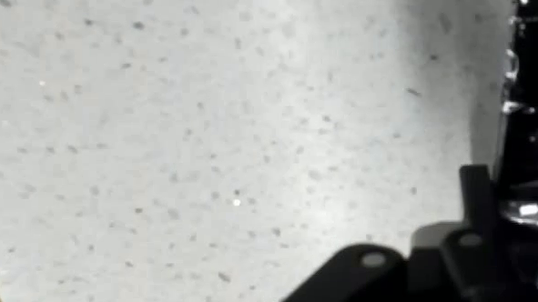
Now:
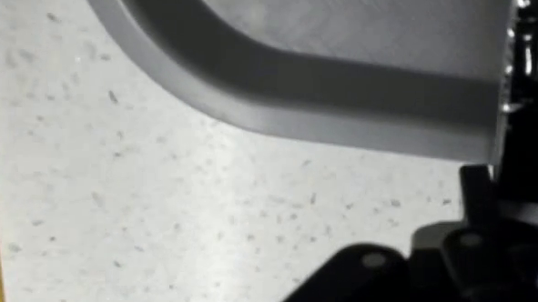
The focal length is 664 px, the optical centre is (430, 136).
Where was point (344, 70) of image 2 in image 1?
out of view
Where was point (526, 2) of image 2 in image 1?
moved
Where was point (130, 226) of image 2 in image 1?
out of view
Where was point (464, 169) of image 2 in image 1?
on the gripper
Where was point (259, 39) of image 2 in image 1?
out of view
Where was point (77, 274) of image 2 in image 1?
out of view
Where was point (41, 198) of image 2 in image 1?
out of view
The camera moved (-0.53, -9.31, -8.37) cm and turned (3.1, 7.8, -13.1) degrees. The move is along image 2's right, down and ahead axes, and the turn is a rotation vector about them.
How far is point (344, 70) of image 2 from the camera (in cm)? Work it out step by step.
Match in image 1: out of view, so can't triangulate
Depth by eye ≈ 19.3 cm
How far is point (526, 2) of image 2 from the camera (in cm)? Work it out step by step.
Match in image 1: it moved, so can't triangulate
Depth by eye ≈ 13.5 cm
